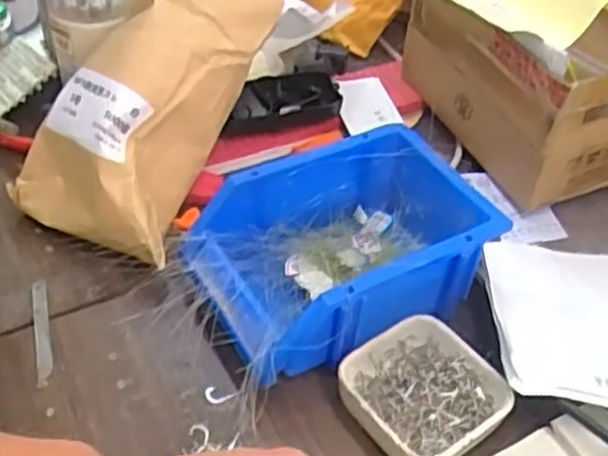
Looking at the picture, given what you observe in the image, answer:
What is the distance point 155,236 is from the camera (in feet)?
1.67

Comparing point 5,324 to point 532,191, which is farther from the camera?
point 532,191

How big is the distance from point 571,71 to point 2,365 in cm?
42.0

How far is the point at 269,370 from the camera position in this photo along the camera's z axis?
1.434 ft

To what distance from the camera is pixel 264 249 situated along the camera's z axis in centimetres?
50.5

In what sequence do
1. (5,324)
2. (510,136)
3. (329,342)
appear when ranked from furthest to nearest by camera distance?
1. (510,136)
2. (5,324)
3. (329,342)

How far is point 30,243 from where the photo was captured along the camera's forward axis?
54.6 cm

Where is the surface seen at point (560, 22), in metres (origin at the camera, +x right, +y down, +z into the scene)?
(0.198, -0.159, 0.578)

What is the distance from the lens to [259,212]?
510 mm

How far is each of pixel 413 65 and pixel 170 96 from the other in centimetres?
25.2

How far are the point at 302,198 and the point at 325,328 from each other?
0.12 meters

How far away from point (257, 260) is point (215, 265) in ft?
0.11

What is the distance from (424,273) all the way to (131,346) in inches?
7.48

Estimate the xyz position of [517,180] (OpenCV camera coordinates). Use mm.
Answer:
(161, -37, 570)

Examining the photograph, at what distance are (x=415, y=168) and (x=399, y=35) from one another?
10.77 inches

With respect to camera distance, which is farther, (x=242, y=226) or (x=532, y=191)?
(x=532, y=191)

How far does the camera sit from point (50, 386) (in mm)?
457

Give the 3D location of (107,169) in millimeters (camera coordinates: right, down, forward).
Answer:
(-130, -39, 491)

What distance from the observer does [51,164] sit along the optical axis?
0.54 metres

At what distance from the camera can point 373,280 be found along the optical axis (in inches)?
17.07

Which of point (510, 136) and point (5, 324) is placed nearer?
point (5, 324)

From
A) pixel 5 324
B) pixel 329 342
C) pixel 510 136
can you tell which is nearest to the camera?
pixel 329 342

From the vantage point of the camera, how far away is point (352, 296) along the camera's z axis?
0.43 m
